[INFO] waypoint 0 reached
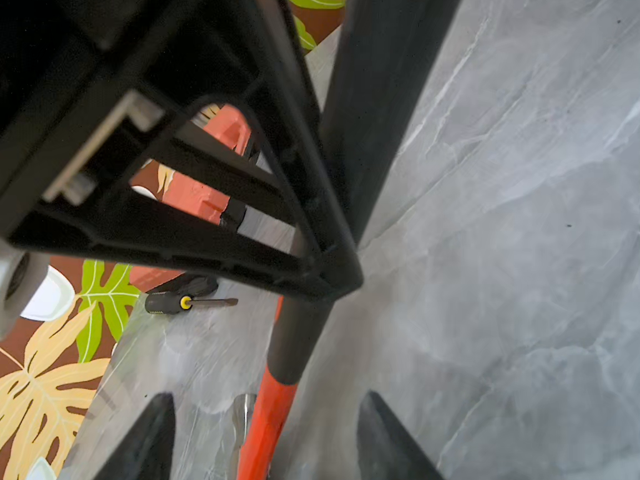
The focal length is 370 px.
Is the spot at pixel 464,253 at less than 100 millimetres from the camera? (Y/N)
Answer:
N.
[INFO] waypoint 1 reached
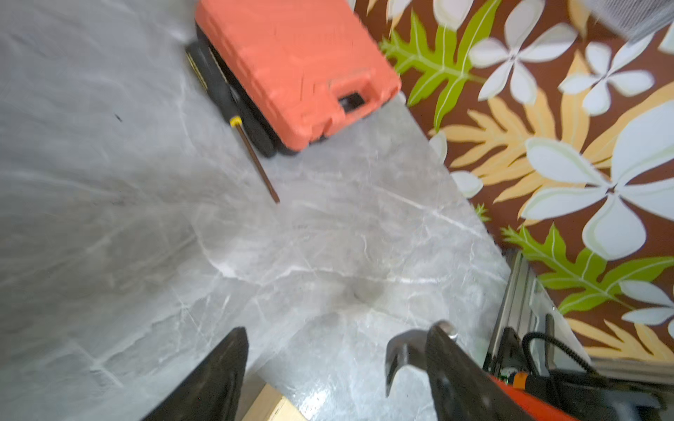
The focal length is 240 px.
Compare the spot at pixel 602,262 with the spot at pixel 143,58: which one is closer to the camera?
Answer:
The spot at pixel 143,58.
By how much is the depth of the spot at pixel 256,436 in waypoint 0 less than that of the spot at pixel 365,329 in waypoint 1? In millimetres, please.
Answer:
120 millimetres.
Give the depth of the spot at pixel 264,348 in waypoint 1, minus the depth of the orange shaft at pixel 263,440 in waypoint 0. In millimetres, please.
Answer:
58 millimetres.
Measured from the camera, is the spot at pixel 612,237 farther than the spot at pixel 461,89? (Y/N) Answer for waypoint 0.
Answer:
N.
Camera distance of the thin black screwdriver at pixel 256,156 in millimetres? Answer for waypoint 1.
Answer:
277 millimetres.
